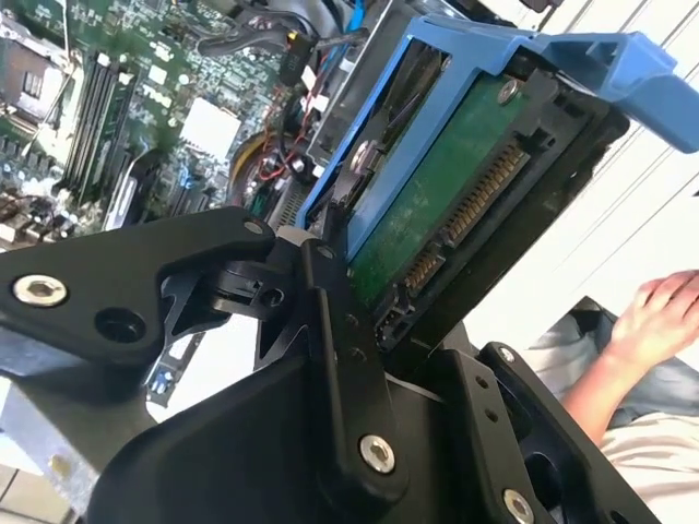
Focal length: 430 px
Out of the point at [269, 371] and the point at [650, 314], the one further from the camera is the point at [650, 314].
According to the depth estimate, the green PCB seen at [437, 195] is 10.4 centimeters from the camera.
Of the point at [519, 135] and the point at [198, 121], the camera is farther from the point at [198, 121].
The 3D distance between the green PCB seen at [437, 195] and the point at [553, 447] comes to 6.3 centimeters.
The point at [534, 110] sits 8.4 centimeters from the camera.
